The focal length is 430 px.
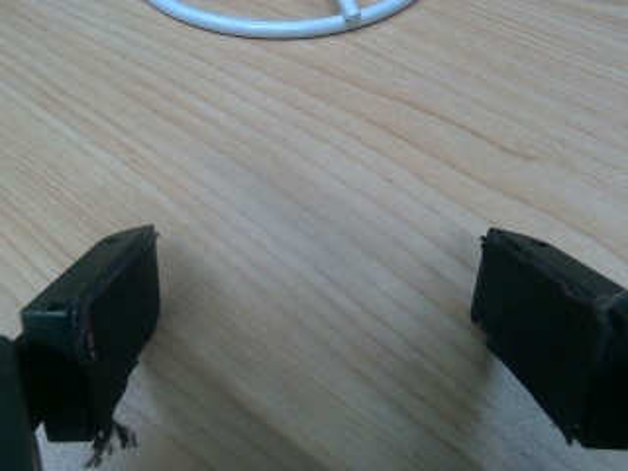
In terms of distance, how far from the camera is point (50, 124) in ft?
0.45

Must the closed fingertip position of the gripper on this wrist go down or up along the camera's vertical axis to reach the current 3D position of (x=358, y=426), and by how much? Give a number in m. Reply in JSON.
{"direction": "down", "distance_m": 0.039}

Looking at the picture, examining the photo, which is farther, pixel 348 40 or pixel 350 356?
pixel 348 40

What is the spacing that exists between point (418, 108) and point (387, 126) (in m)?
0.01

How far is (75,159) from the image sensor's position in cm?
13.1

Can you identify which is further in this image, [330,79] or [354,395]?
[330,79]

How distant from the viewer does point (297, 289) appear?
0.12m

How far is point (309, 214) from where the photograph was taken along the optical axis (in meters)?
0.13

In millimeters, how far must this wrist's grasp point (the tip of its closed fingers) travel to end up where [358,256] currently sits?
16

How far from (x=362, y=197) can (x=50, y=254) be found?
0.306ft

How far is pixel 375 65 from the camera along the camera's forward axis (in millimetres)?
154

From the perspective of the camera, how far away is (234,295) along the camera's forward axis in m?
0.11

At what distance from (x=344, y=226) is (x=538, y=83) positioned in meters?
0.09

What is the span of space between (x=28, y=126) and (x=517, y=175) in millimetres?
159

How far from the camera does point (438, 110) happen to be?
0.15 meters

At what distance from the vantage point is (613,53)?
0.16 meters

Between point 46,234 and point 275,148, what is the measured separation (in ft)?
0.24

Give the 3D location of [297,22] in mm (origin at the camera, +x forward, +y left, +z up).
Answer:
(153, 6, 77)

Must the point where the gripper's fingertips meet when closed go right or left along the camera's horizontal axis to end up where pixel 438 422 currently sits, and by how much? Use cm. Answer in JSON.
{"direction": "right", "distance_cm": 3.1}

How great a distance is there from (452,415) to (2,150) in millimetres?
155

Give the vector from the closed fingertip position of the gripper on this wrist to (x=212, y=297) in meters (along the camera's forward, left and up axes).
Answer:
(0.001, 0.026, -0.010)

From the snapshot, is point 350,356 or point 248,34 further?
point 248,34

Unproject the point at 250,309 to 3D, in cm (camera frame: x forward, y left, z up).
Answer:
(11.3, 1.7, -2.0)

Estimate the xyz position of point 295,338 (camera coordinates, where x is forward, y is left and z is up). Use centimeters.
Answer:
(11.0, 0.5, -2.7)

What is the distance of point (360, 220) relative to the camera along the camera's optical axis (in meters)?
0.13
